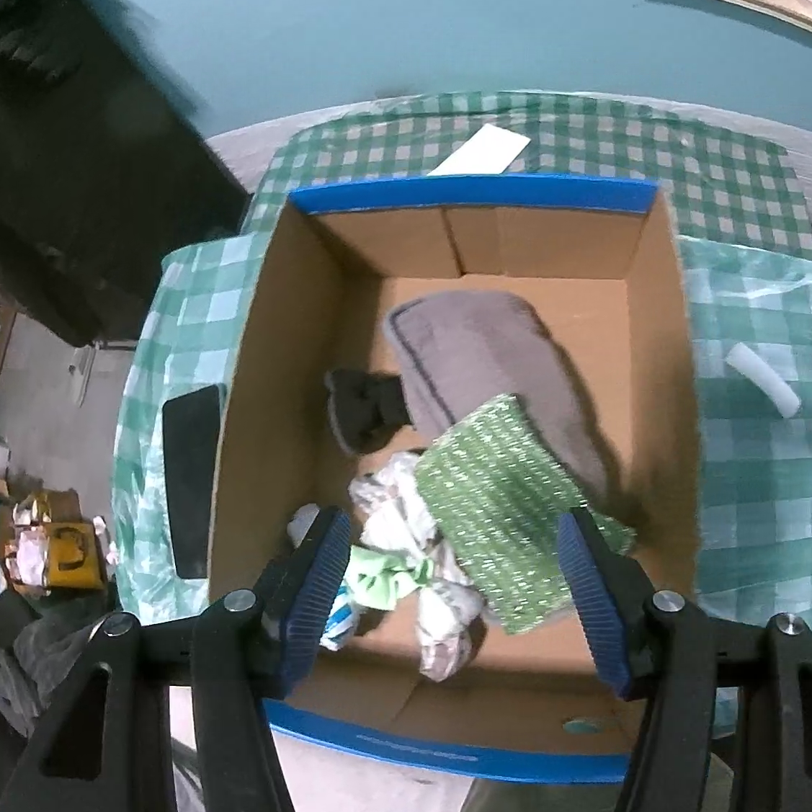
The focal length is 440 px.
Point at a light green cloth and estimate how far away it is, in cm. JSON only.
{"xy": [492, 487], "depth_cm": 21.4}
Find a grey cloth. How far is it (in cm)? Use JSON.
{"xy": [464, 347], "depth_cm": 25.6}
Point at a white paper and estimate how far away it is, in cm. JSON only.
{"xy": [492, 145], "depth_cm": 75.7}
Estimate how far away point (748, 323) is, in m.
0.282
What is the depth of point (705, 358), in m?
0.282
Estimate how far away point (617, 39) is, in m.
0.563
